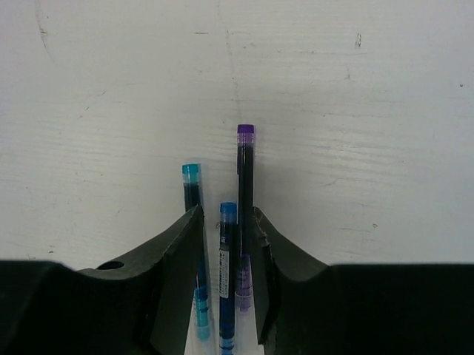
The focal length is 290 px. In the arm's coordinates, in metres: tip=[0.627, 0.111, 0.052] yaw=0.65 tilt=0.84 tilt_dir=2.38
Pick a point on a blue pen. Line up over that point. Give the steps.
Blue pen: pixel (227, 207)
Spot straight below the gripper: (233, 207)
Offset right in the picture ≈ -0.004 m
Offset up in the picture ≈ 0.000 m
Picture right, in the arm's axes = (cos(yaw), sin(yaw)) = (cos(0.65), sin(0.65)) = (0.796, 0.605)
Picture up, in the arm's axes = (-sin(yaw), cos(yaw)) = (-0.605, 0.796)
Move = offset right × picture right + offset up × picture up = -0.004 × (0.796, 0.605) + 0.000 × (-0.605, 0.796) = (-0.003, -0.002) m
Goal = tip + move = (0.627, 0.111) + (-0.003, -0.002) = (0.624, 0.109) m
Length of the move = √((-0.003)² + (-0.002)²) = 0.004 m
Lined up before moving (within 0.02 m)? 0.004 < 0.02, so yes
